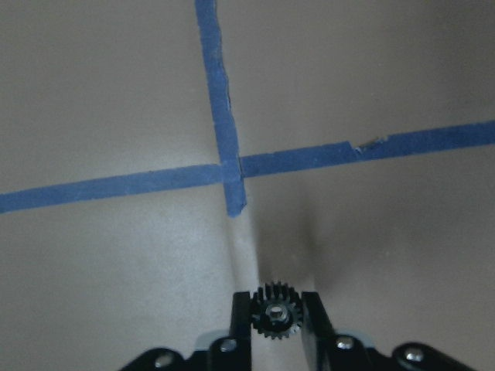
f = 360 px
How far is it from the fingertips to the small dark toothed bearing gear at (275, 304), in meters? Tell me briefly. Close to 0.017 meters.
